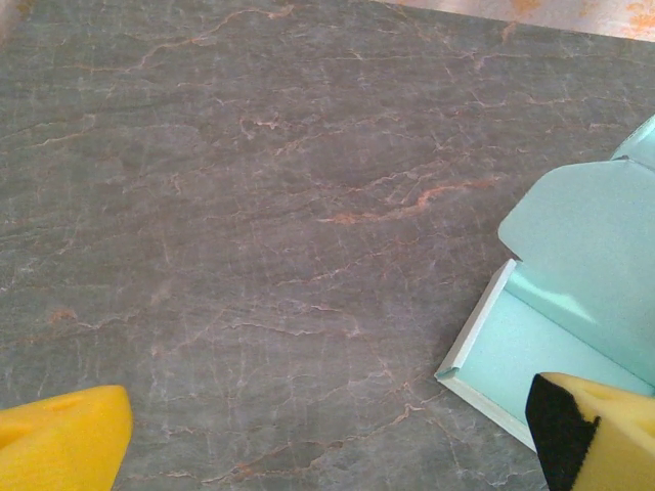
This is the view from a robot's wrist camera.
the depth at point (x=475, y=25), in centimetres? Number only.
48.3
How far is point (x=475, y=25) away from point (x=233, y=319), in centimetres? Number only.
44.6
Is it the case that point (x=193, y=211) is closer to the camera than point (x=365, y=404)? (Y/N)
N
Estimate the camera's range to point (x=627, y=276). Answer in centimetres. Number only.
25.2
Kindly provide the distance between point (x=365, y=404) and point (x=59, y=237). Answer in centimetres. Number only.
28.4
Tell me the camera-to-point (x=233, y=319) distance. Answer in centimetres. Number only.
31.5
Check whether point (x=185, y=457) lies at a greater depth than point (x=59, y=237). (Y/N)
N
